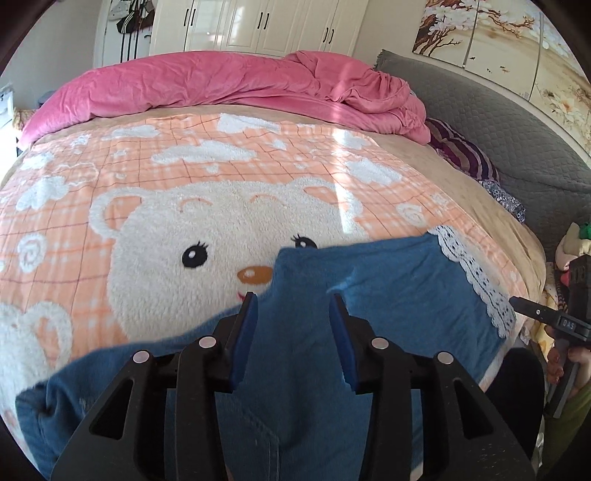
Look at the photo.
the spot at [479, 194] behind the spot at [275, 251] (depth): 0.411 m
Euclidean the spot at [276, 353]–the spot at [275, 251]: 0.111 m
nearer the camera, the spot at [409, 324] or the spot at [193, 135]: the spot at [409, 324]
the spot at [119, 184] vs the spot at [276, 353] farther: the spot at [119, 184]
